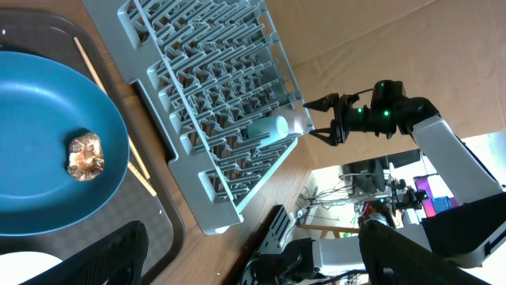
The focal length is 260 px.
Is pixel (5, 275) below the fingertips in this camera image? Yep.
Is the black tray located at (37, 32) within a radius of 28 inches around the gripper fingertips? Yep.
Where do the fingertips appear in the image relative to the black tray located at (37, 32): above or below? Below.
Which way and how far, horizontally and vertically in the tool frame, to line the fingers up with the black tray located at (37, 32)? Left by 11.6 inches; up by 2.1 inches.
